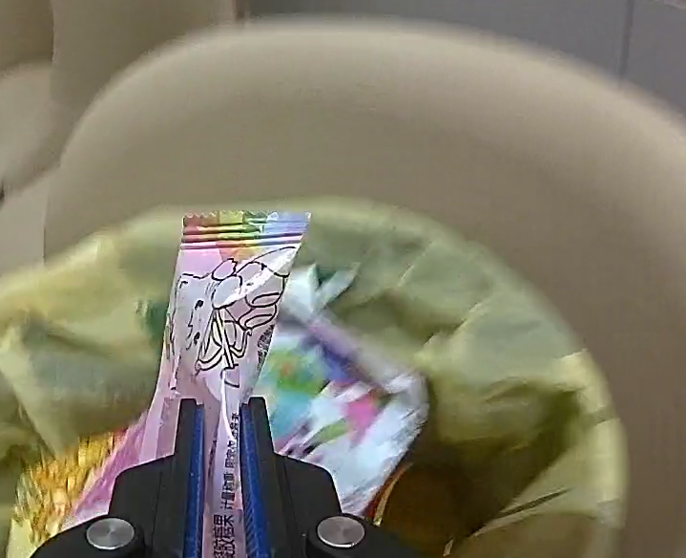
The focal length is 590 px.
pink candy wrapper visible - True
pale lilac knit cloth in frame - False
